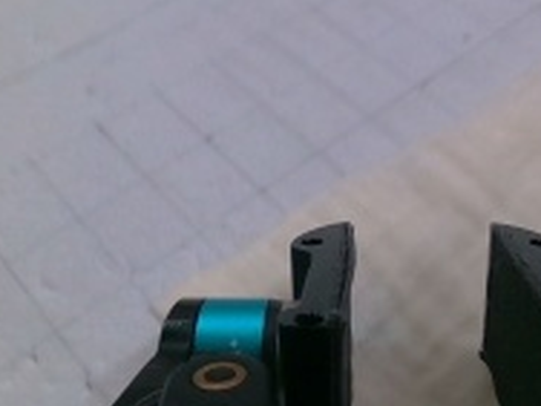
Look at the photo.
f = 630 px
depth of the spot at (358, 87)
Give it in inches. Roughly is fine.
Its depth is about 7 inches.

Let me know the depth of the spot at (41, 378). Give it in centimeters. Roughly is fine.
Depth: 14 centimeters.

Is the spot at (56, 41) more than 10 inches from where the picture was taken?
No.

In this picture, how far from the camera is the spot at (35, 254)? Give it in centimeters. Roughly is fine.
Approximately 16 centimeters.

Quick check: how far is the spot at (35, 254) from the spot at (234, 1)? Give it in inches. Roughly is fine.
~4 inches

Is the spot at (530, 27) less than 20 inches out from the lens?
Yes.

